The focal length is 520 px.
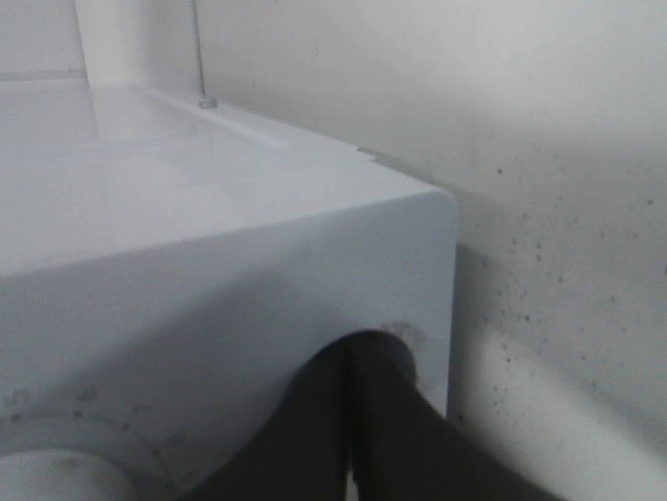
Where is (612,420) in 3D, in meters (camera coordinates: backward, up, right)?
(-0.104, -0.037, 0.055)

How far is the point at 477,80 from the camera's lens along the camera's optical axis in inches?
4.87

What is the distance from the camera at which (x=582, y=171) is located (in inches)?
4.06

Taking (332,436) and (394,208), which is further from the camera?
(394,208)

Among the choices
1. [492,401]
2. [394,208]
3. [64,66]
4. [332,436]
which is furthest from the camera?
[64,66]

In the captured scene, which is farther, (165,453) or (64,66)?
(64,66)

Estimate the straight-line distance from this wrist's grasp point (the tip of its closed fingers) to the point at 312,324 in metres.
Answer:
0.025

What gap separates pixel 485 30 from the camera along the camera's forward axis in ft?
0.394

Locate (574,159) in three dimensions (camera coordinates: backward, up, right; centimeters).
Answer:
(-10.4, 1.4, 4.8)

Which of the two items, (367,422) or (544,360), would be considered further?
(544,360)

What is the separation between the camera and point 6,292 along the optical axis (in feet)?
0.236

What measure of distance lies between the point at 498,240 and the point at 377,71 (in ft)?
0.215

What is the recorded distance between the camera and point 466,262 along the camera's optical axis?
135mm

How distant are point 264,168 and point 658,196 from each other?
0.084 meters

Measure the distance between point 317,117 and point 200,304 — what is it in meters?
0.121

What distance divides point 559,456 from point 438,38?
10.3 cm

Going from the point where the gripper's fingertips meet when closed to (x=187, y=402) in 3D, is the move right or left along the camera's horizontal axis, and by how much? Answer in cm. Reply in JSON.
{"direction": "left", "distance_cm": 2.5}

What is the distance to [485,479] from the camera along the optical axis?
0.065 metres

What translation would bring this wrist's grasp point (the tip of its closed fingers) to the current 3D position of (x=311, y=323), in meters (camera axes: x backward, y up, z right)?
(0.021, 0.014, -0.005)

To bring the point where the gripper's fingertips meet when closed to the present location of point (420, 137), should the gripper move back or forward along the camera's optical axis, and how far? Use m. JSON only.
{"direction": "forward", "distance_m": 0.024}

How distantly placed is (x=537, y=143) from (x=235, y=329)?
0.073 meters

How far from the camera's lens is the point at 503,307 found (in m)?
0.126

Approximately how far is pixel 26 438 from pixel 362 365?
55 mm

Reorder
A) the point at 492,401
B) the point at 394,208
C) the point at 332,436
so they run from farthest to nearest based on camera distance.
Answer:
the point at 492,401 → the point at 394,208 → the point at 332,436

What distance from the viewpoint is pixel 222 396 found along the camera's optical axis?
93 millimetres

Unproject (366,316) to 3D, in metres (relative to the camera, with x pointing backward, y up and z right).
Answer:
(-0.106, -0.017, 0.007)

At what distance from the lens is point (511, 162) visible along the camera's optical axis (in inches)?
4.65
